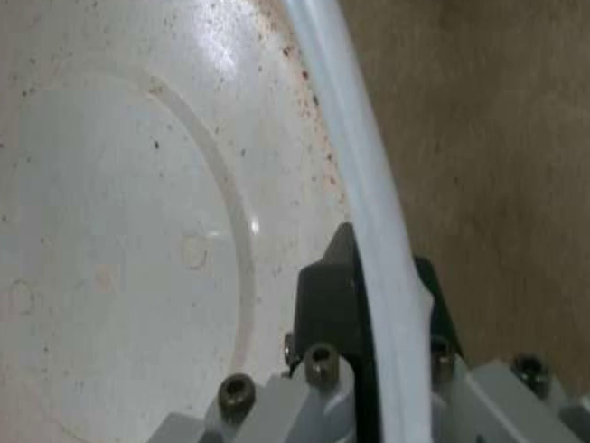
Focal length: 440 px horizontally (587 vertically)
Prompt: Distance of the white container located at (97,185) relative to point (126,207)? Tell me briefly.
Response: I'd say 1.4 centimeters.

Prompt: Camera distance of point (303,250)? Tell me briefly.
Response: Approximately 17.2 centimeters.

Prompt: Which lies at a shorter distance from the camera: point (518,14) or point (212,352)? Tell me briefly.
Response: It's point (212,352).

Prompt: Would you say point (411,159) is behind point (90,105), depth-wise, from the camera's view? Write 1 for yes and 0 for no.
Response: 1

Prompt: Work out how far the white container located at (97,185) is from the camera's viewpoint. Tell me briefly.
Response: Depth: 18.8 centimeters.

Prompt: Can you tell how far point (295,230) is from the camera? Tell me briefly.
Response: Approximately 17.2 centimeters.

